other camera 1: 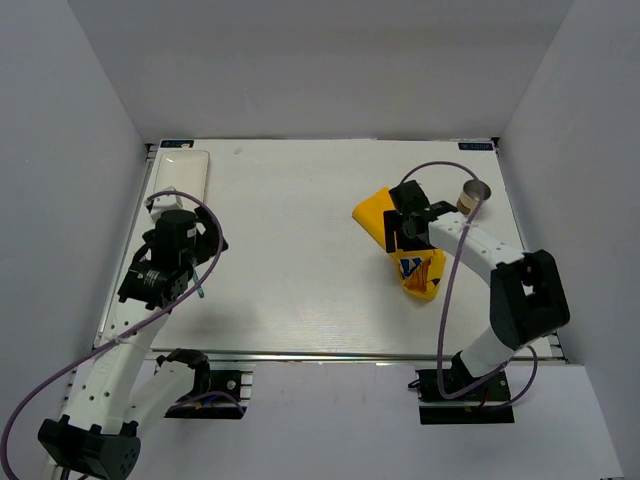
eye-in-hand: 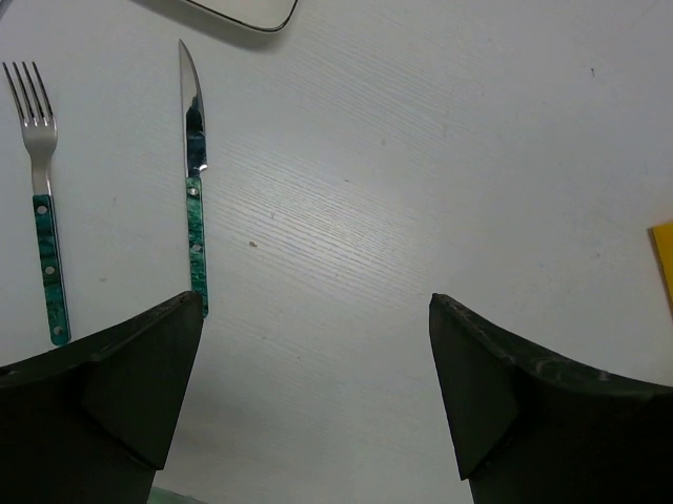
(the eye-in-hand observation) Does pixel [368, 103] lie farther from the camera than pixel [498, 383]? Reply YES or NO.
YES

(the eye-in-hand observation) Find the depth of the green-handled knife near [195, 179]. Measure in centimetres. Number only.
34.2

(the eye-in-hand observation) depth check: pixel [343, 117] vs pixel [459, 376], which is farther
pixel [343, 117]

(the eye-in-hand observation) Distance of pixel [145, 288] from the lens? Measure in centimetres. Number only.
33.1

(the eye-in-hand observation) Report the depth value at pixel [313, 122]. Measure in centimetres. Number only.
36.9

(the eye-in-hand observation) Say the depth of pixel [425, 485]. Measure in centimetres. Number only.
36.9

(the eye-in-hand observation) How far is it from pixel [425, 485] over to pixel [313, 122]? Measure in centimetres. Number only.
34.2

